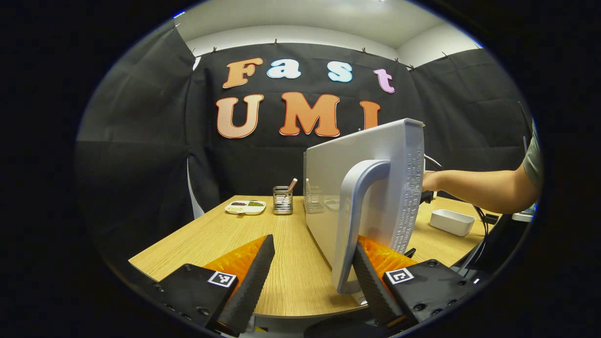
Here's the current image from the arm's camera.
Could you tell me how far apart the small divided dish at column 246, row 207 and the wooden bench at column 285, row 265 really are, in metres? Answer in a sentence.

The 3D distance between the small divided dish at column 246, row 207 and the wooden bench at column 285, row 265 comes to 0.410 meters.

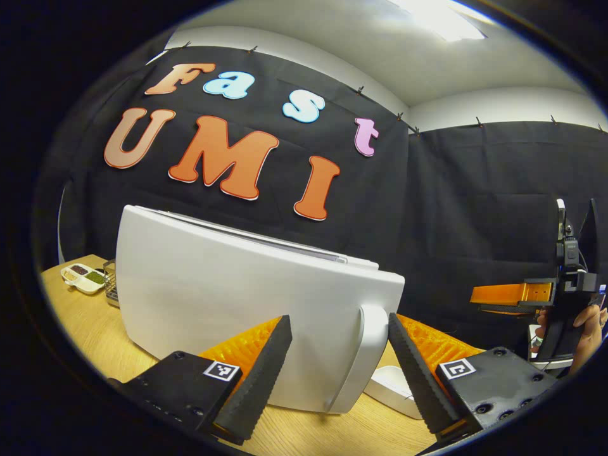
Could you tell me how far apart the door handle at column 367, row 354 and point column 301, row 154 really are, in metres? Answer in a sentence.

The 3D distance between the door handle at column 367, row 354 and point column 301, row 154 comes to 0.887 meters.

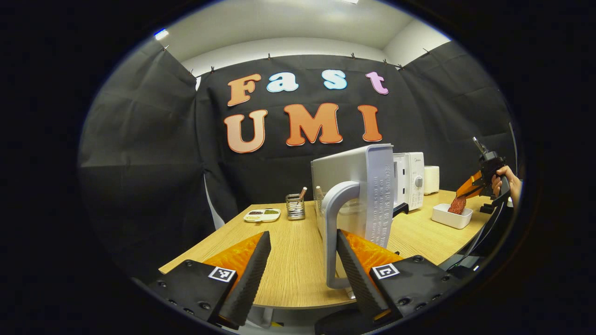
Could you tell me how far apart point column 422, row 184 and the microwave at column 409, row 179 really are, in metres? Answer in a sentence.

The 3D distance between point column 422, row 184 and the microwave at column 409, row 179 comes to 0.080 meters.

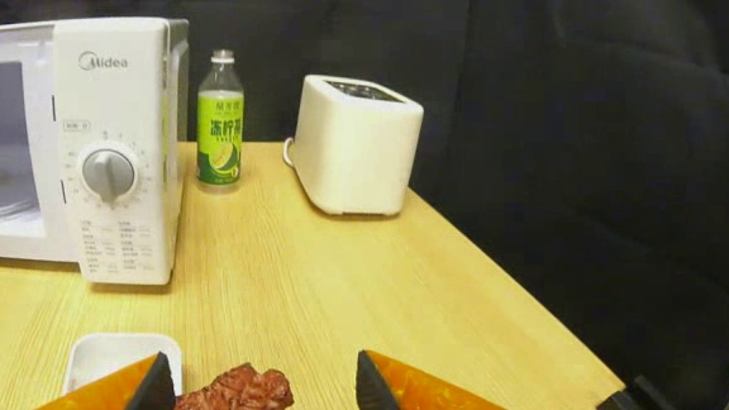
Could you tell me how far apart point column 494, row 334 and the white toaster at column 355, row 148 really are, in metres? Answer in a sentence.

The 3D distance between point column 494, row 334 and the white toaster at column 355, row 148 comes to 0.272 meters.

